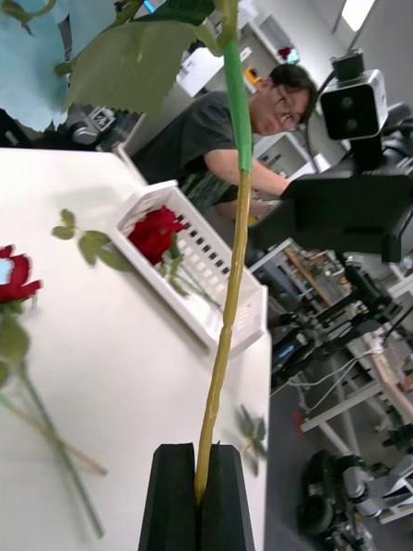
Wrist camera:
pixel [29, 159] z-depth: 0.66 m.
pixel [98, 327]/pixel [239, 384] closer to camera: Pixel [98, 327].
distance from pixel [239, 384] to pixel [383, 291]: 0.68 m.
